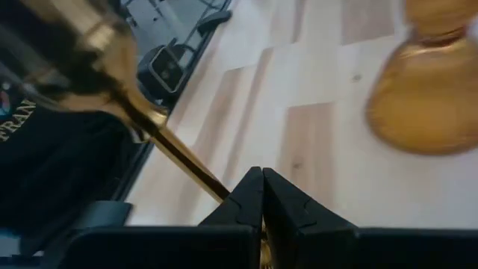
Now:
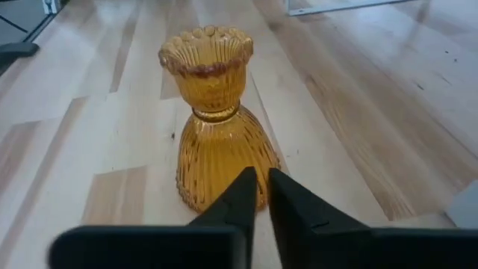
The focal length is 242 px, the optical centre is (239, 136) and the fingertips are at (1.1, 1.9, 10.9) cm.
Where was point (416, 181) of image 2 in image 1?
out of view
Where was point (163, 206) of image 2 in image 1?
[354, 137]
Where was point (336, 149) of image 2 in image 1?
out of view
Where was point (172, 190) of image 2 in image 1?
[361, 124]
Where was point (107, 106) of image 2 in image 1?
[291, 54]
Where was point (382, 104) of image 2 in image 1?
out of view
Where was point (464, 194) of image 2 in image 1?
out of view
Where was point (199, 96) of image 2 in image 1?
[427, 16]
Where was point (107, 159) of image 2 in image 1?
[298, 96]
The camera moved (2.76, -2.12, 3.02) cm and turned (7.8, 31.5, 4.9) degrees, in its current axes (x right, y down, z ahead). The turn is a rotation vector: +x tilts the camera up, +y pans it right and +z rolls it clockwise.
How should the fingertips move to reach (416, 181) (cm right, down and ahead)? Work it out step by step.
In image 1: out of view, so can't triangulate
Estimated depth ≈ 14.5 cm
Right of the camera = (x - centre x) × depth / focal length = (416 - 239) × 14.5 / 242 = 10.6 cm
Down from the camera = (y - centre y) × depth / focal length = (181 - 136) × 14.5 / 242 = 2.7 cm
From the fingertips = (right, down, depth) - fingertips = (10.6, 2.7, 14.5) - (1.1, 1.9, 10.9) = (9.5, 0.8, 3.6) cm
Between the fingers? no
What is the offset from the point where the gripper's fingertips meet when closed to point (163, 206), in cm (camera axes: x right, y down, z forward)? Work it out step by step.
In image 1: (354, 137)
Lens distortion: small
Without the rotation = (354, 137) rotated by (-7.8, -31.5, -4.9) degrees = (215, 166)
Shift in x = 215 - 163 = 52 px
Pixels from centre = 215 - 239 = -24 px
Depth = (focal length × move right - pixels from centre × move ahead) / shift = (242 × 2.76 - (-24) × 3.02) / 52 = (667.92 - (-72.48)) / 52 = 740.4 / 52 = 14.2 cm
Right of the camera = (x - centre x) × depth / focal length = (163 - 239) × 14.2 / 242 = -4.5 cm
Down from the camera = (y - centre y) × depth / focal length = (206 - 136) × 14.2 / 242 = 4.1 cm
From the fingertips = (right, down, depth) - fingertips = (-4.5, 4.1, 14.2) - (1.1, 1.9, 10.9) = (-5.6, 2.2, 3.3) cm
Between the fingers? no
